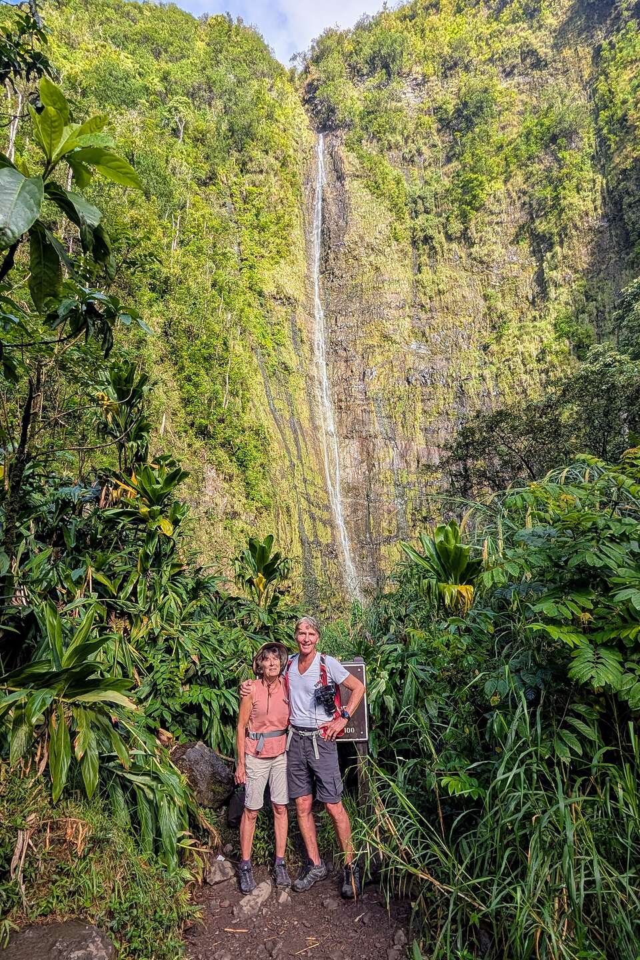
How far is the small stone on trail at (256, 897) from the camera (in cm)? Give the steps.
Edge pixels: (238, 914), (271, 885)
True size ≈ 21.9 cm
Size in the image = sqrt((271 - 238)^2 + (914 - 885)^2) = 44 px
Focal length ≈ 480 px
Distance = focal length * true size / size in the image = 480 * 21.9 / 44 = 238.9 cm
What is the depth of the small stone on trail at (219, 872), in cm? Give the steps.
Edge pixels: (206, 873), (234, 873)
True size ≈ 15.0 cm
Size in the image = 234 - 206 = 28 px
Distance = focal length * true size / size in the image = 480 * 15.0 / 28 = 257.1 cm
